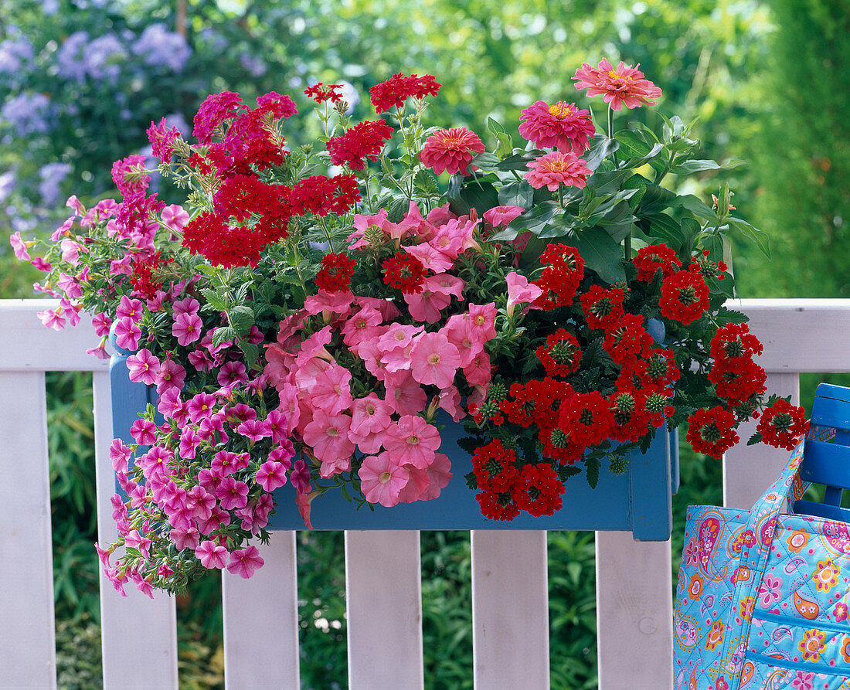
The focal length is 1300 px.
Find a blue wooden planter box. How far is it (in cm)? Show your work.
Location: (458, 501)
Opposite edges: (113, 433), (671, 514)
Span in pixels = sqrt((671 - 113)**2 + (514 - 433)**2) = 564 px
Actual span ~ 59.8 cm
Distance = focal length * actual span / span in pixels = 1300 * 59.8 / 564 = 137.8 cm
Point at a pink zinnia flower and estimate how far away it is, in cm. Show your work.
Location: (617, 84)
Opposite edges: (576, 73), (660, 95)
Span in pixels = sqrt((660 - 576)**2 + (95 - 73)**2) = 87 px
Actual span ~ 8.9 cm
Distance = focal length * actual span / span in pixels = 1300 * 8.9 / 87 = 133.0 cm
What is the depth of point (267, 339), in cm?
138.2
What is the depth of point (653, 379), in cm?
125.3
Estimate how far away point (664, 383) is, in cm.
125.3
